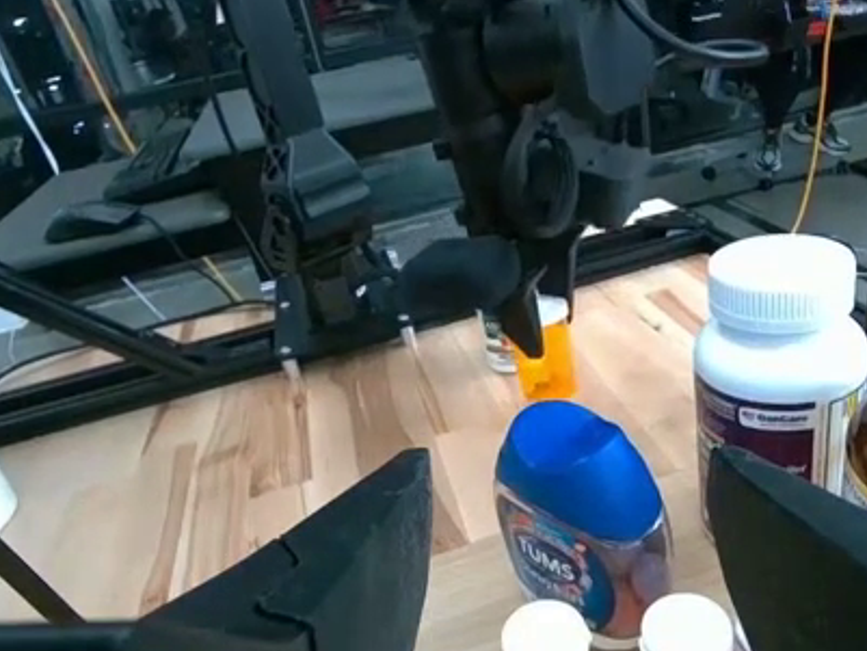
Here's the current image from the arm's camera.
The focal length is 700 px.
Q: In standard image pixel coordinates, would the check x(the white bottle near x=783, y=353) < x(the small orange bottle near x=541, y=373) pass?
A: no
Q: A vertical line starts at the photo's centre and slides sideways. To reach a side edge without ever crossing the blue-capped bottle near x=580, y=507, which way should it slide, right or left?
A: left
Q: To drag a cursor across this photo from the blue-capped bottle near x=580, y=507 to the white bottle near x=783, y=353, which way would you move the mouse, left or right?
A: right
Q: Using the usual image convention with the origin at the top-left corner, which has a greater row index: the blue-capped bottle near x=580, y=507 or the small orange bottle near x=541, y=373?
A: the blue-capped bottle
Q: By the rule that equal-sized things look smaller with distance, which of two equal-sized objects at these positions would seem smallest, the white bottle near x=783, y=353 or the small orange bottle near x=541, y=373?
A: the small orange bottle
